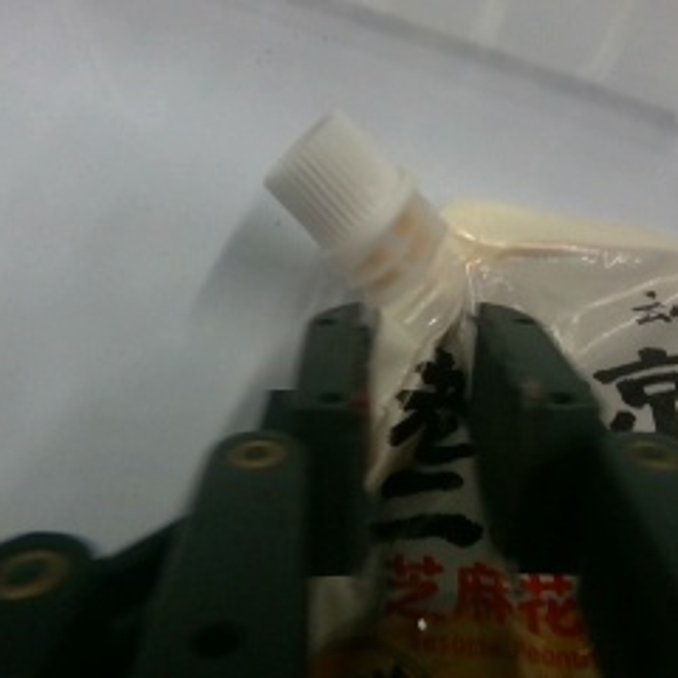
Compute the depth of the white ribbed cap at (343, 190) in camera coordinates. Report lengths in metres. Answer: 0.087m.
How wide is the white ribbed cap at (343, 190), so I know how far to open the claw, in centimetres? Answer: 1.7cm.
